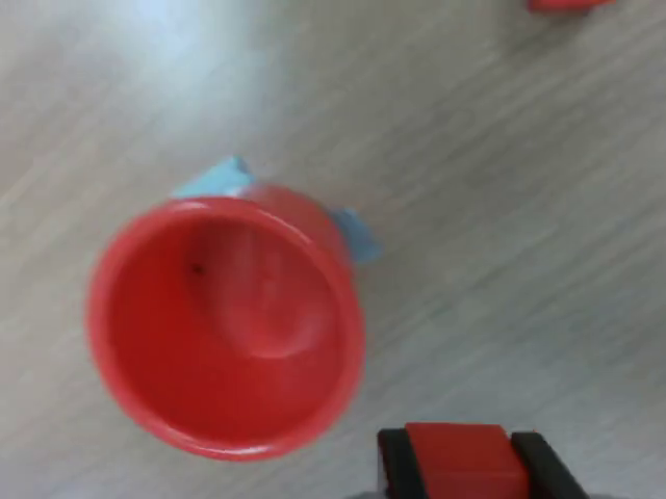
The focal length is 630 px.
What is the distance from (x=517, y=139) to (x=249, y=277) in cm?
12.7

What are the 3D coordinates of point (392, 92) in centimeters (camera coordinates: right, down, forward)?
(2.5, -6.5, 25.7)

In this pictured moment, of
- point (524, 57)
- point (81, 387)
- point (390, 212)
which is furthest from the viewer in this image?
point (81, 387)

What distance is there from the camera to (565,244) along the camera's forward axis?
268 mm

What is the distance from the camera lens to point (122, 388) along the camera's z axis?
0.736 feet

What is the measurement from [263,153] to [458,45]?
90 millimetres

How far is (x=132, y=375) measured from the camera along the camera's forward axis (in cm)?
22.8

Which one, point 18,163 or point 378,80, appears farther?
point 18,163

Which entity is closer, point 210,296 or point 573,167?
point 573,167

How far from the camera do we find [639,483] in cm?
29.7

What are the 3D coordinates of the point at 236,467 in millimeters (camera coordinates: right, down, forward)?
(-47, 107, 318)

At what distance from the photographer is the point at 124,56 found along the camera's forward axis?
26.4 cm

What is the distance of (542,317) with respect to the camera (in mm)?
278

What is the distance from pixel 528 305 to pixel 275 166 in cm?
12.5

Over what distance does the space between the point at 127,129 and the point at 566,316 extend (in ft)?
0.673

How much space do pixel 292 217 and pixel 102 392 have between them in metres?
0.163

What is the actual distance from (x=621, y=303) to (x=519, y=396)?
6.1cm

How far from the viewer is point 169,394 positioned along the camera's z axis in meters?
0.238

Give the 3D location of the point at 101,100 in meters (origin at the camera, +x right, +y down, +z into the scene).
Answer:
(-0.097, -0.064, 0.271)

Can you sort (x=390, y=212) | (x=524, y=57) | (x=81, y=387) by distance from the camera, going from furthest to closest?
(x=81, y=387) → (x=390, y=212) → (x=524, y=57)

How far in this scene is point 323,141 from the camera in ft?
0.873

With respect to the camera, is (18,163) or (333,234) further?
(18,163)

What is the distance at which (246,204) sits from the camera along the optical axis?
203 mm
